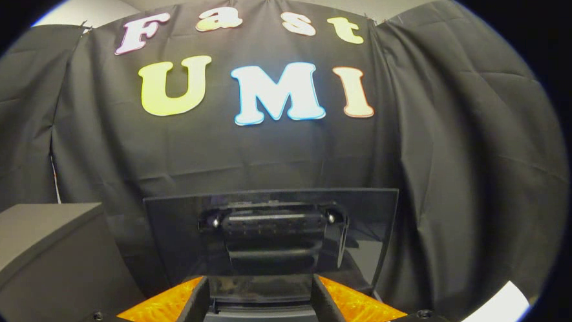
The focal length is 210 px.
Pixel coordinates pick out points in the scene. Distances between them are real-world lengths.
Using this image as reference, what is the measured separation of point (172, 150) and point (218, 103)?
0.884 ft

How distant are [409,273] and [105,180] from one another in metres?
1.406

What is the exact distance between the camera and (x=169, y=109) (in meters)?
0.716

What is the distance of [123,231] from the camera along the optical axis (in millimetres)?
653

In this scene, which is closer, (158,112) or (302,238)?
(302,238)

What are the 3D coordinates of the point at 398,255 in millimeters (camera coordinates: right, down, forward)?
(547, 468, 797)

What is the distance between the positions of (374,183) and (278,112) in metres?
0.549

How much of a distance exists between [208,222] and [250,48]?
0.850 m

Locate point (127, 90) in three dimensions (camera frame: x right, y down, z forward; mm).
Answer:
(-635, -385, 653)

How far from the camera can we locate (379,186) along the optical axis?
0.916 m

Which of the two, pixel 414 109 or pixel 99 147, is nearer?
pixel 99 147

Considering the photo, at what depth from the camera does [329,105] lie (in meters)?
0.851

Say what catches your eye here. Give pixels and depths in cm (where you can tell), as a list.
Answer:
- black cloth wall (427,149): 74.8 cm
- grey box (38,254)

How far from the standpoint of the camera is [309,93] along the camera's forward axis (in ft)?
2.716

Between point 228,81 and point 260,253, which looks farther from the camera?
point 228,81

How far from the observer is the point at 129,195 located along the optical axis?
66.9 centimetres

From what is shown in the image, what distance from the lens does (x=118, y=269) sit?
21.4 cm

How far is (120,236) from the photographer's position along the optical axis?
645 mm
